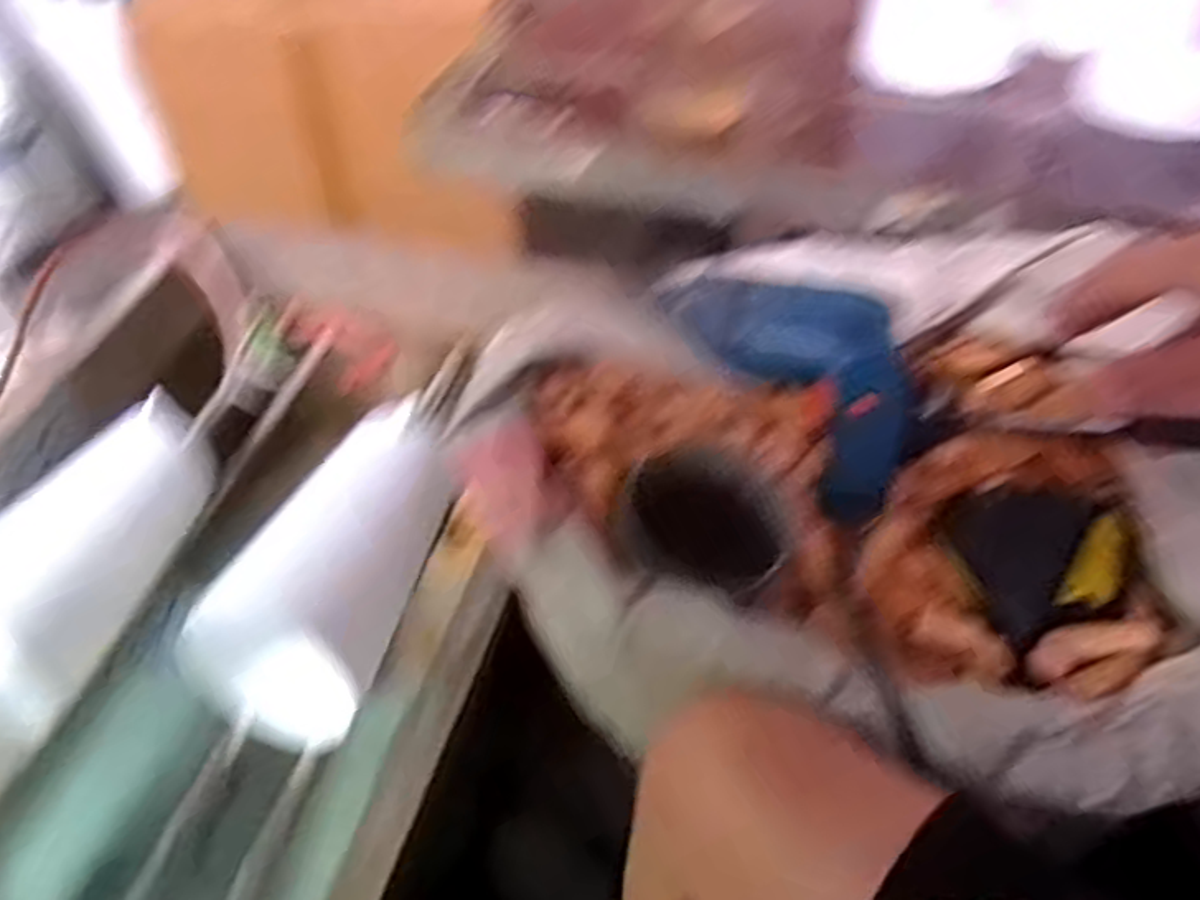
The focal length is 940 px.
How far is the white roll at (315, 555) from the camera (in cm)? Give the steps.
Endpoints: (434, 424), (221, 711)
Actual size ≈ 29.1 cm
Apparent size = √((434 − 221)² + (711 − 424)²) = 357 px
Depth = focal length × actual size ÷ apparent size = 940 × 29.1 ÷ 357 = 76.6 cm
